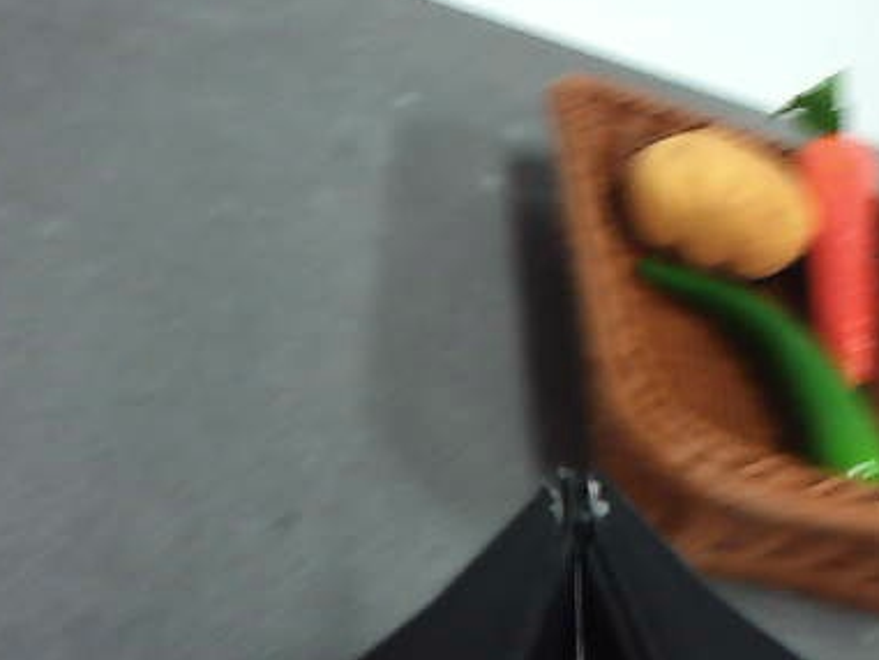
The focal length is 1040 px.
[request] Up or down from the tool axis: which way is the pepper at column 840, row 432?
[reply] down
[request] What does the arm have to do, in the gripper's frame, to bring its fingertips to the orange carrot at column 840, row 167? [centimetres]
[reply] 13.0 centimetres to the right, 4.9 centimetres down and 39.2 centimetres forward
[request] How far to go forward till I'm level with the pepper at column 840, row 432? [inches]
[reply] 8.7 inches
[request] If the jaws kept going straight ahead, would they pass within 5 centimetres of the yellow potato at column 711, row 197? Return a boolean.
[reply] false
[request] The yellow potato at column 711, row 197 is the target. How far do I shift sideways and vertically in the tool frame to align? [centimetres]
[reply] 6.1 centimetres to the right and 5.2 centimetres down
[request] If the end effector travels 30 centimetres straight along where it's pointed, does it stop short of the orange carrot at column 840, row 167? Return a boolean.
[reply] true
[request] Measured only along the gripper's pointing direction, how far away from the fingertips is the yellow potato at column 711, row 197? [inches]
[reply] 13.7 inches
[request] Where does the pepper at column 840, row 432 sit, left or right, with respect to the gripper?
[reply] right
